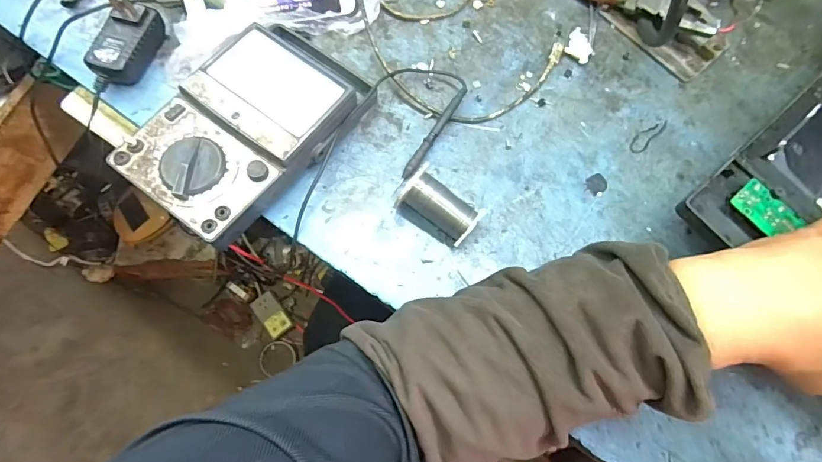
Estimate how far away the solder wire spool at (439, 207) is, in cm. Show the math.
Endpoints: (405, 181), (471, 231)
True size ≈ 6.7 cm
Apparent size = √((471 - 405)² + (231 - 181)²) = 83 px
Focal length ≈ 430 px
Distance from the camera = focal length × true size / apparent size = 430 × 6.7 / 83 = 34.7 cm
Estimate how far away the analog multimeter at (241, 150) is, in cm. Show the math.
Endpoints: (161, 206), (321, 51)
True size ≈ 18.5 cm
Apparent size = √((321 - 161)² + (206 - 51)²) = 223 px
Distance from the camera = focal length × true size / apparent size = 430 × 18.5 / 223 = 35.7 cm
